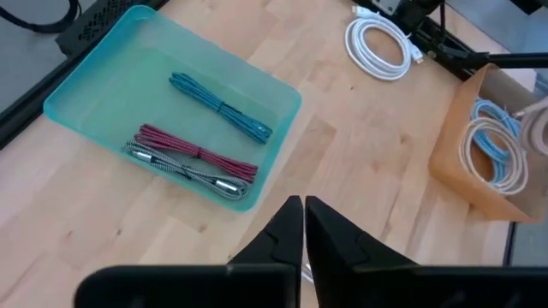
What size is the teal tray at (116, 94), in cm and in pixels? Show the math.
Actual size ≈ 29.2 cm
Edges: (87, 56), (275, 156)
Size in pixels = √((275 - 87)² + (156 - 56)²) = 213 px
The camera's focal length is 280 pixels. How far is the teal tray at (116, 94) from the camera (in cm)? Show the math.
Distance from the camera = focal length × actual size / size in pixels = 280 × 29.2 / 213 = 38.4 cm
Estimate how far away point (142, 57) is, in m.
0.405
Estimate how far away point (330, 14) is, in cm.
54.7
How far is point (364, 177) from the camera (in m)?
0.458
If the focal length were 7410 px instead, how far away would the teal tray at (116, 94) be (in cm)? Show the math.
Distance from the camera = focal length × actual size / size in pixels = 7410 × 29.2 / 213 = 1015.8 cm
